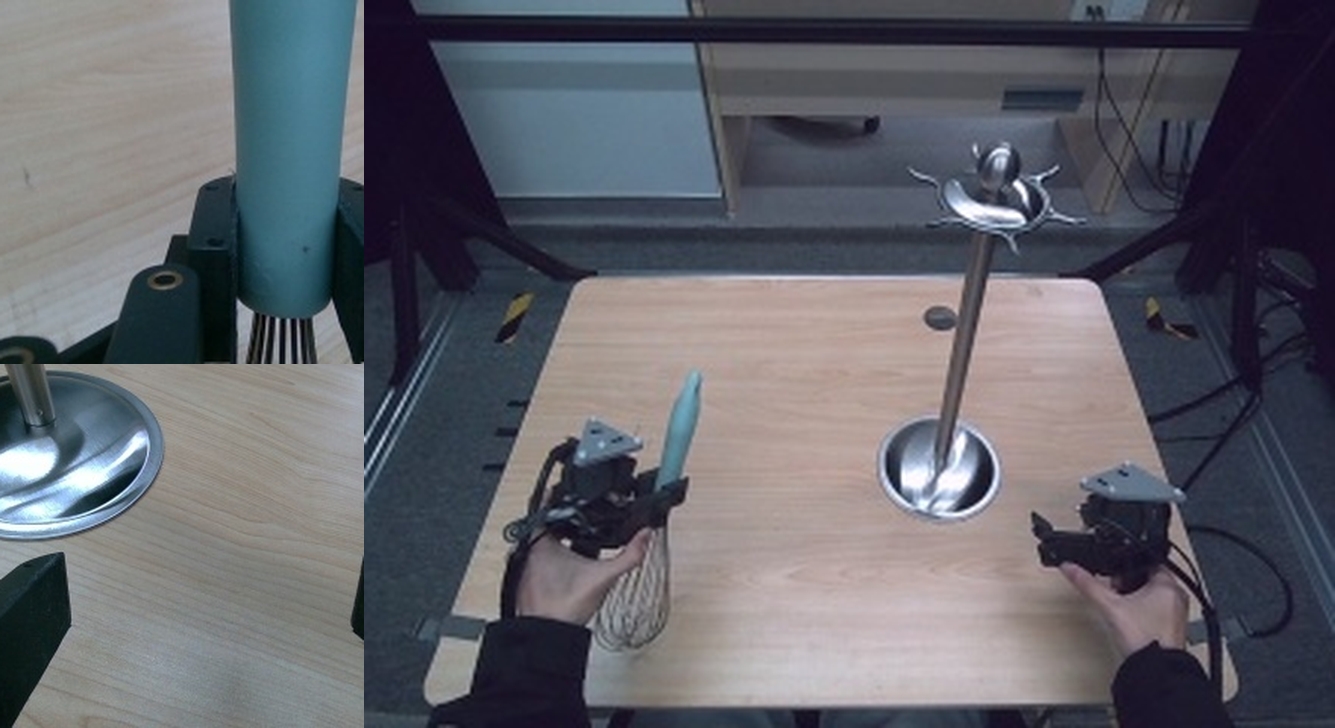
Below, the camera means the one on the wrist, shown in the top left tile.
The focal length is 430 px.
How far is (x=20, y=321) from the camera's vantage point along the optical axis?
0.732ft

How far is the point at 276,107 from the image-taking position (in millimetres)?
76

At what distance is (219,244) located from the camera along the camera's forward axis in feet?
0.260

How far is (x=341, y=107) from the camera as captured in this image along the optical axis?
3.11 inches

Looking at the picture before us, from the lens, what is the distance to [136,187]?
10.13 inches

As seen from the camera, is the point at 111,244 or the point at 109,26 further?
the point at 109,26

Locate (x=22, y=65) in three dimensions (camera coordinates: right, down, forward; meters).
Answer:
(-0.107, -0.079, 0.309)

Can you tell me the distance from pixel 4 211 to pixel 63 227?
36 mm

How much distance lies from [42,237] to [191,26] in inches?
7.31

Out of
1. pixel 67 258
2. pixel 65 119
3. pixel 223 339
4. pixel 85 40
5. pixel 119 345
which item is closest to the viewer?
pixel 119 345

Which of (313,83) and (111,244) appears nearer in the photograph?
(313,83)

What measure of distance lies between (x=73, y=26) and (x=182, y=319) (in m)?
0.306

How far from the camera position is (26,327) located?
22.1 cm

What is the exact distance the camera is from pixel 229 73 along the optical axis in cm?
29.9

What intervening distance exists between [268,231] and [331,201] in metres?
0.014

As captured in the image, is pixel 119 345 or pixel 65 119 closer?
pixel 119 345

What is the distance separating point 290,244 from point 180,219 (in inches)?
6.36

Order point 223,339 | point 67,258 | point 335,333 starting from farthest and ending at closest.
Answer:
point 67,258
point 335,333
point 223,339

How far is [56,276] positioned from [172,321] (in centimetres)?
18.5

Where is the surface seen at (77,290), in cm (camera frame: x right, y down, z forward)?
(-5.3, 5.6, 22.9)

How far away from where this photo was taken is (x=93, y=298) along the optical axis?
22.7cm

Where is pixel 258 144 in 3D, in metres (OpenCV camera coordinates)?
(0.015, -0.007, 0.081)

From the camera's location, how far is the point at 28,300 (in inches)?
8.99
